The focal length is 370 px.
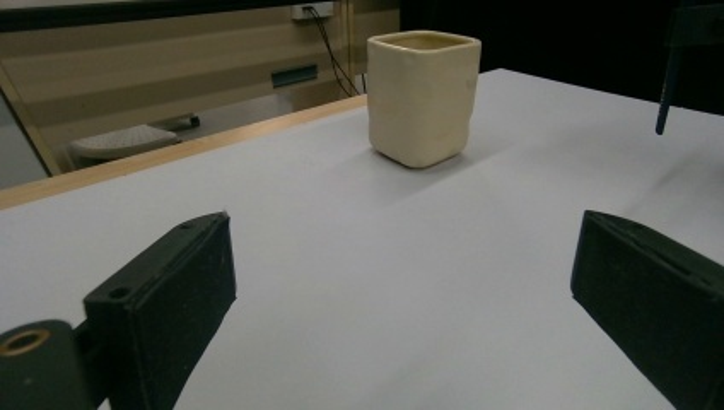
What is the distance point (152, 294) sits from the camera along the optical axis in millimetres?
62

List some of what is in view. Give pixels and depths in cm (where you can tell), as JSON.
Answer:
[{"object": "brush", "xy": [666, 103]}, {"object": "cup", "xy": [422, 96], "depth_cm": 30.6}]

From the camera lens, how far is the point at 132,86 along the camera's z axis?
4.001 feet

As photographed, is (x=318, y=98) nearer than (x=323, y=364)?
No

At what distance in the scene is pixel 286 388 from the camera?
177 mm

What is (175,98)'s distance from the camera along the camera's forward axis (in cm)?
131.9

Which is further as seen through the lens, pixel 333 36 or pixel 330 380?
pixel 333 36

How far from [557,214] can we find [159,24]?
52.86 inches

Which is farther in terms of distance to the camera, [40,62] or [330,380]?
[40,62]

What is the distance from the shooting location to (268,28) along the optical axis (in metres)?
1.384

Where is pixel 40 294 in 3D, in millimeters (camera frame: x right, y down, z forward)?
(-201, 56, 230)

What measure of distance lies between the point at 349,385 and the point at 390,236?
0.380 ft

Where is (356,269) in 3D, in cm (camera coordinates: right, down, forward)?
(-0.4, 4.2, 24.4)

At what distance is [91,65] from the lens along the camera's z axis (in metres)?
1.126

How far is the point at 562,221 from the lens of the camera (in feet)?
0.921

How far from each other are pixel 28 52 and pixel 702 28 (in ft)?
4.690

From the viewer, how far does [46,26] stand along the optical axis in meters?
0.795

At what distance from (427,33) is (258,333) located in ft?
1.008
